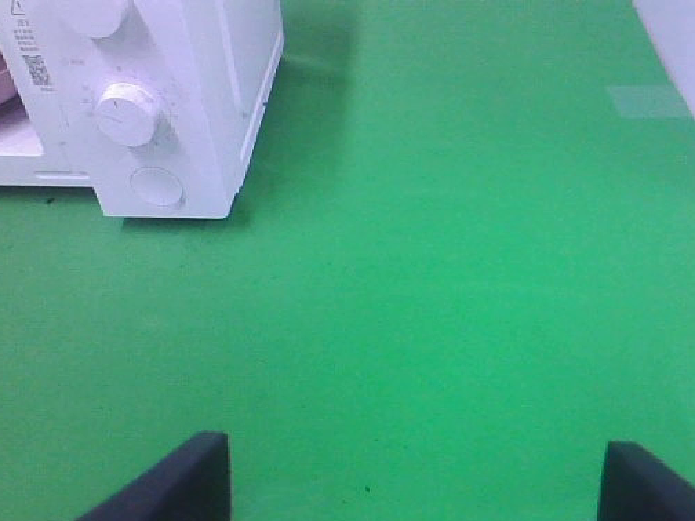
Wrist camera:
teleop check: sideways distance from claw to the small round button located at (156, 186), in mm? Roughly 179 mm left.
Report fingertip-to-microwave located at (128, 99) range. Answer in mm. The microwave located at (128, 99) is 388 mm away.
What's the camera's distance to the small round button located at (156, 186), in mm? Roughly 488 mm.
